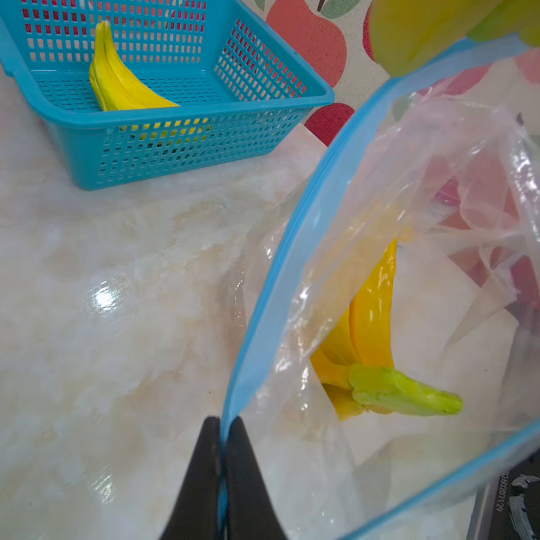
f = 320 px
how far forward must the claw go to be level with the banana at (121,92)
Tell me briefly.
Roughly 34.9 centimeters.
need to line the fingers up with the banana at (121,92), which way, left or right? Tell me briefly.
Looks like left.
